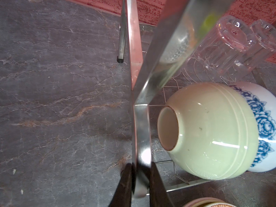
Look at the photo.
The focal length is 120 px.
[request] What distance separates the glazed cream-green ceramic bowl at <209, 134> from the spot at <62, 196>? Give it in inches. Answer in JSON.
[reply] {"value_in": 8.6}
[request] Please tell me the depth of the spot at <255, 131> as seen from the camera. Give it in inches. Answer in JSON.
[reply] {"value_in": 4.2}
[request] Need to know if the spot at <62, 196> is further from the camera than the glazed cream-green ceramic bowl at <209, 134>. Answer in JSON.
[reply] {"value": true}
[request] I'd like the distance from the camera to the spot at <244, 134>. Give it in inches. Answer in JSON.
[reply] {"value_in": 4.1}
[request] Give me the range from the camera to the spot at <30, 61>. Give it in inches. Answer in JSON.
[reply] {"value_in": 9.1}
[request] Estimate the distance between the camera and the spot at <249, 22>. Give it in inches. Answer in JSON.
[reply] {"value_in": 13.9}
